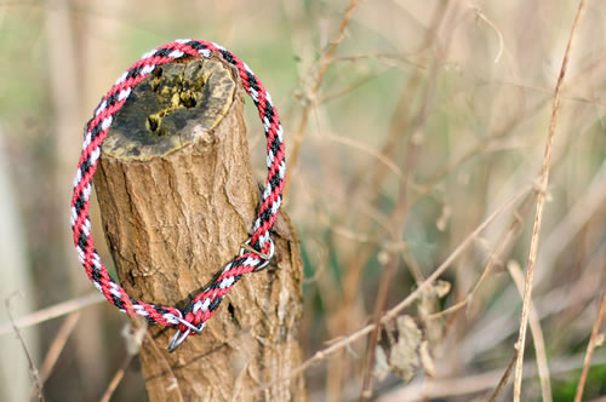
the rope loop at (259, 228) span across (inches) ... 4
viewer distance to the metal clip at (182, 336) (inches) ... 16
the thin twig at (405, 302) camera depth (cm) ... 51
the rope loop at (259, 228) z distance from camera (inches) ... 17
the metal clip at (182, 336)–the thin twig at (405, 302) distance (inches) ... 6
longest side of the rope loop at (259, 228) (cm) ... 15
